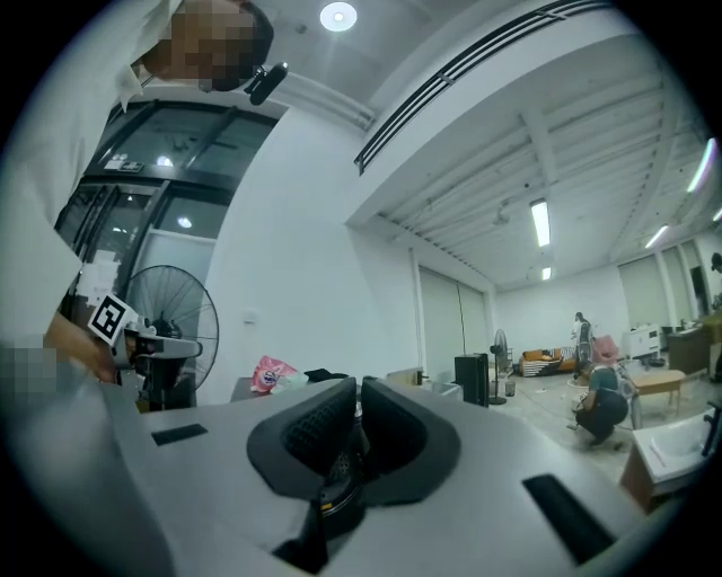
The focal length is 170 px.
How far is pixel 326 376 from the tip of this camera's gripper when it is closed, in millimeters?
1005

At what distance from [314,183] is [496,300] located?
6069mm

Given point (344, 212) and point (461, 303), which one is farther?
point (461, 303)

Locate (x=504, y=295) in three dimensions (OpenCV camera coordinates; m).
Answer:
(4.655, 0.113, 4.601)

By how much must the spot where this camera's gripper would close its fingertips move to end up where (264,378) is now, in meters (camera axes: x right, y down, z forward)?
(-0.438, 0.340, 0.565)

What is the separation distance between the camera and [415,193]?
69.59 inches

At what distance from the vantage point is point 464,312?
3673mm

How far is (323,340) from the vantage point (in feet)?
4.89

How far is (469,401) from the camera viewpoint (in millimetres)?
2027

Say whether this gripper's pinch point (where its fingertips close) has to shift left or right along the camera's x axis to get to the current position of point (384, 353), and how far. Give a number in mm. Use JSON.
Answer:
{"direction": "right", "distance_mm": 256}

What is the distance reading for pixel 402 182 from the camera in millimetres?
1350

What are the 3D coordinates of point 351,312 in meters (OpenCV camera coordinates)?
(-0.106, 0.209, 1.723)

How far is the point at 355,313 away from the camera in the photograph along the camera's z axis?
1748 mm

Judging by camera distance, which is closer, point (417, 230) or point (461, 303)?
point (417, 230)

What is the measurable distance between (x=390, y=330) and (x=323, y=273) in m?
1.02

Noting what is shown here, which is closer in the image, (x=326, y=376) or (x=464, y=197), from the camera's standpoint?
(x=326, y=376)

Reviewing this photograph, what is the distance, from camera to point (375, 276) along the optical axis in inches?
79.38

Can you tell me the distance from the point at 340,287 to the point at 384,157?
1.37 meters

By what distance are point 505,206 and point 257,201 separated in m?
2.97

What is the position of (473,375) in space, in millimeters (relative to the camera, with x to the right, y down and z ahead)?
(1652, 1241, 2119)

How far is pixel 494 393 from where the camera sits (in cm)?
277.6

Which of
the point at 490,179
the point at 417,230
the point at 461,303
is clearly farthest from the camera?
the point at 461,303

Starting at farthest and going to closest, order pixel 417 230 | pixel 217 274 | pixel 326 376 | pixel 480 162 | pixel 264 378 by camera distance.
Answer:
pixel 417 230 > pixel 480 162 > pixel 217 274 > pixel 326 376 > pixel 264 378

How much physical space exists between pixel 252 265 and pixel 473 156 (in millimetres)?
2261

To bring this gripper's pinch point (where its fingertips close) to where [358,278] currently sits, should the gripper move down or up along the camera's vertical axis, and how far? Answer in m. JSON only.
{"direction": "up", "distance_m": 0.200}

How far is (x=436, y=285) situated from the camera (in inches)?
123.13

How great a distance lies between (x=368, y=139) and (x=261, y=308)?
338.1 centimetres
